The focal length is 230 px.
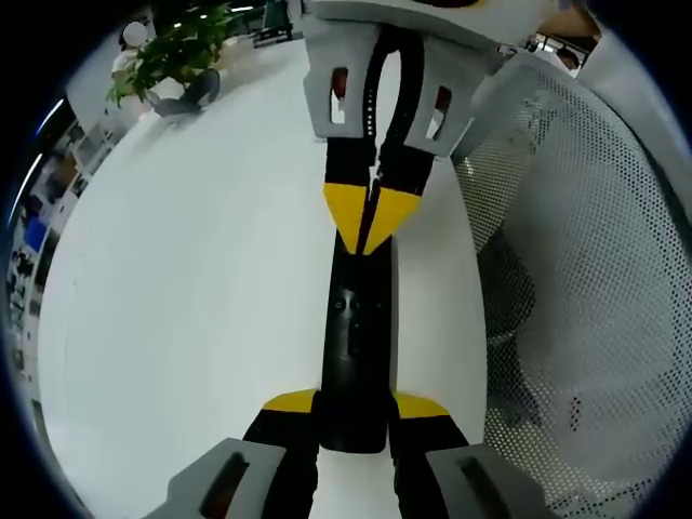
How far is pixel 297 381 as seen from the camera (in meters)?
0.13

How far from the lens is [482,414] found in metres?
0.12

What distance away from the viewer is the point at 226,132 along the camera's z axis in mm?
248

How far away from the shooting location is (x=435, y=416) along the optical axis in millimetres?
76

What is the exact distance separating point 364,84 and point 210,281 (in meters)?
0.17

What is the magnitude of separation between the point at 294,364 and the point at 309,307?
0.131ft

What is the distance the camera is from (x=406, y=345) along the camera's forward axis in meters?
0.14

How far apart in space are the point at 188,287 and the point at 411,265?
184 millimetres

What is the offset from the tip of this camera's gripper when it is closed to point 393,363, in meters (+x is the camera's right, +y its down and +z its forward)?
(0.023, 0.001, 0.003)

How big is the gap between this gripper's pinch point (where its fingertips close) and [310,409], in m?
0.04

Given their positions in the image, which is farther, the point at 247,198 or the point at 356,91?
the point at 247,198

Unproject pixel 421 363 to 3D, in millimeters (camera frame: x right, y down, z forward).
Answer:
(41, 56, 136)

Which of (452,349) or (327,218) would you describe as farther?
(327,218)

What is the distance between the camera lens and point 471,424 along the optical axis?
11.8 centimetres

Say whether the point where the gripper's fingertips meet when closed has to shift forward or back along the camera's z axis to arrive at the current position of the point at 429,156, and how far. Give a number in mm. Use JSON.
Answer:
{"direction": "back", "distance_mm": 28}

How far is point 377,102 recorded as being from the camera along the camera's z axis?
261 millimetres

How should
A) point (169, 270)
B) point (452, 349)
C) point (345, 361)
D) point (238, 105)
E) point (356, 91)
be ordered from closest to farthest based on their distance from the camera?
1. point (356, 91)
2. point (345, 361)
3. point (452, 349)
4. point (169, 270)
5. point (238, 105)

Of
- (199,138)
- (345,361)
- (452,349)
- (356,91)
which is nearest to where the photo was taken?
(356,91)

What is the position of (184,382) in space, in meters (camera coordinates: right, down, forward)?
(-0.136, 0.083, 0.127)

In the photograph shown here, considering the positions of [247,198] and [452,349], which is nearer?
[452,349]

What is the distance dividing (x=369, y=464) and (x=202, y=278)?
18.8 centimetres

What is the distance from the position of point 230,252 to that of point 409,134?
0.16m

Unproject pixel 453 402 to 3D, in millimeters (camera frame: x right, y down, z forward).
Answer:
(63, 83, 125)

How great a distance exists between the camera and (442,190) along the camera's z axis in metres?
0.19

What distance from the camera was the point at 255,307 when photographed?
15.1cm

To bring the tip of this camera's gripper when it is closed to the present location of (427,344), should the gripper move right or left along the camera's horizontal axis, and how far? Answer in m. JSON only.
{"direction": "right", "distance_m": 0.048}

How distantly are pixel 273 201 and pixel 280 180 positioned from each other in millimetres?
28
